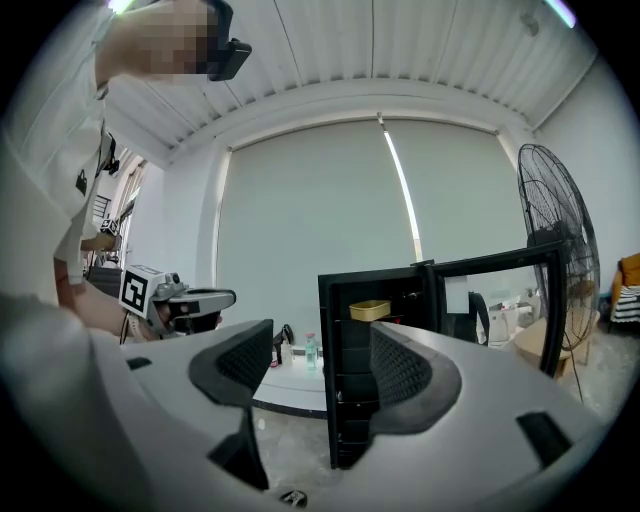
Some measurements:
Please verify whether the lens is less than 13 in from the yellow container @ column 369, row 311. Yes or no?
No
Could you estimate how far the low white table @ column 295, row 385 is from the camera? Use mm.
834 mm
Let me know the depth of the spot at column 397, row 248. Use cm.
103.6 cm
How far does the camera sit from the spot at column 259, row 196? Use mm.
1295 mm
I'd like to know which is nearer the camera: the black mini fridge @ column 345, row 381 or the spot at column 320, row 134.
The black mini fridge @ column 345, row 381
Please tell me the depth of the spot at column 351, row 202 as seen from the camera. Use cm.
114.2 cm
